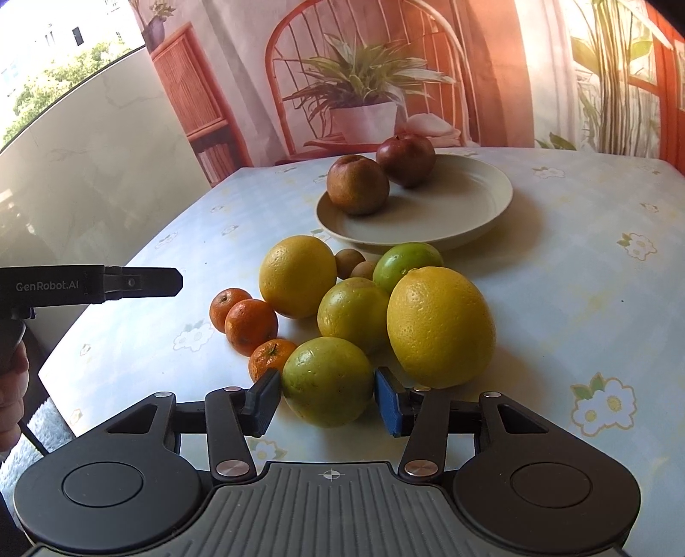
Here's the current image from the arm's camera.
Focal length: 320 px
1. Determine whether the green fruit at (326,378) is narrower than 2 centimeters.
no
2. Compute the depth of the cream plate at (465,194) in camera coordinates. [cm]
around 29.5 centimeters
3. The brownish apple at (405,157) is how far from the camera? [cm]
around 30.4 centimeters
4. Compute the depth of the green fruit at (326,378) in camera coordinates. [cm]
around 12.7 centimeters
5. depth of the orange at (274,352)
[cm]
around 18.2 centimeters
